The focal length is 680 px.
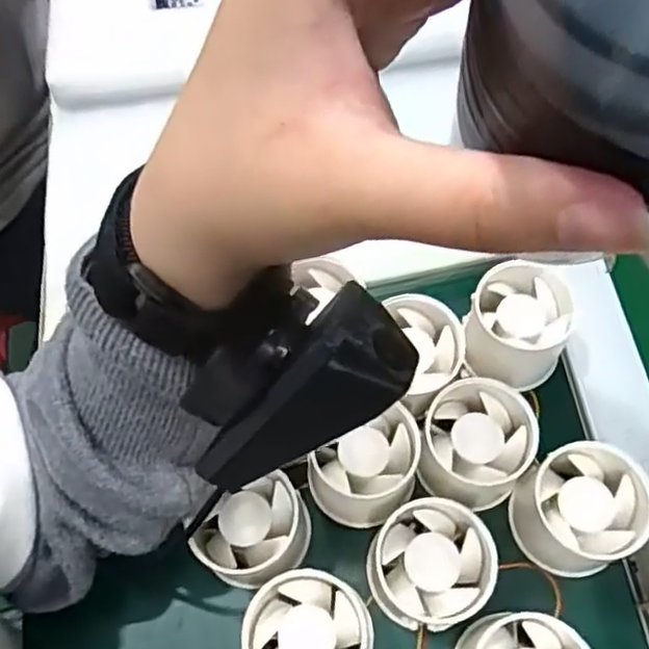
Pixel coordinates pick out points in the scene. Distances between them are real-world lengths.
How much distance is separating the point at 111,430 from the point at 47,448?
0.033m

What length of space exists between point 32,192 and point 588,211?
2.146 ft

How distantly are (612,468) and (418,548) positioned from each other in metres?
0.098

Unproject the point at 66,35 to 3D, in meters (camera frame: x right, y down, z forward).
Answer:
(-0.181, -0.202, 0.475)

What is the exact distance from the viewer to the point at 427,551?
0.304 meters

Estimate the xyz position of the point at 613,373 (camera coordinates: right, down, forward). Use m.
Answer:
(0.166, 0.028, 0.391)

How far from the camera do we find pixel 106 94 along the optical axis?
1.524 feet

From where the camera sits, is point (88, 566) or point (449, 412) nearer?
point (88, 566)

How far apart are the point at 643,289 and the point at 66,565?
1.131 feet

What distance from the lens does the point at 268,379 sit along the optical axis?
169 millimetres

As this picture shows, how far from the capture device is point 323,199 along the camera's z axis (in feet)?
0.420

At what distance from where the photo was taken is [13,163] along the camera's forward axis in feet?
2.051

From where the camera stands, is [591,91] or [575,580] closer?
[591,91]

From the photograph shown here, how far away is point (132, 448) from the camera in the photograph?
244 millimetres

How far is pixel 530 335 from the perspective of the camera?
348 mm

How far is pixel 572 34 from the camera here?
0.268 ft

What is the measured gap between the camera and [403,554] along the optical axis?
30.5 cm

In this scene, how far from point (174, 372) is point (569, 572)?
0.236 meters

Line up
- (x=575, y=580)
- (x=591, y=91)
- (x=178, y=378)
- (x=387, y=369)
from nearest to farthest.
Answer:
(x=591, y=91), (x=387, y=369), (x=178, y=378), (x=575, y=580)

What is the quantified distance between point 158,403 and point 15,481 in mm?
85

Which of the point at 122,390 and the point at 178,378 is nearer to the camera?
the point at 178,378

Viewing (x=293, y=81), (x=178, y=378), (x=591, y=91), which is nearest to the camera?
(x=591, y=91)

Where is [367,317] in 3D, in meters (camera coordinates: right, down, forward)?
(0.011, -0.002, 0.174)
